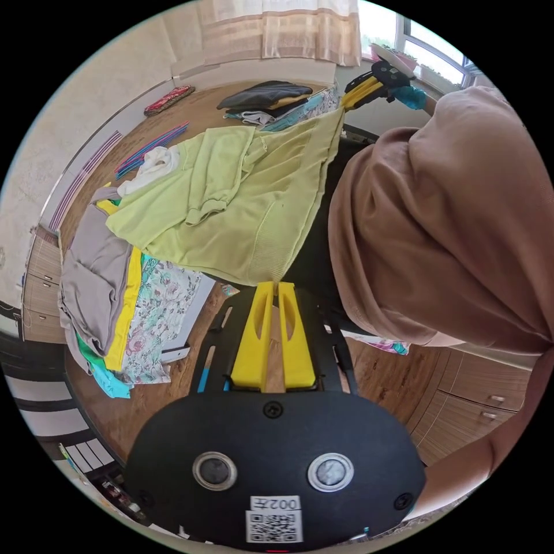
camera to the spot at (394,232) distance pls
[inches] The spot at (394,232) sits about 6.6 in away.
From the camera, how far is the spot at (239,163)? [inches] 17.7 in from the camera.
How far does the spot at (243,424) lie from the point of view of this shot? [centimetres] Somewhere near 4.1 cm.
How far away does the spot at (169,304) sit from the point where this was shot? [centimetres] Roughly 59.8 cm.
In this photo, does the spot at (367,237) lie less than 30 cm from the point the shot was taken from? yes
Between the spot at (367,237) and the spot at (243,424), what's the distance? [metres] Somewhere around 0.245 m.
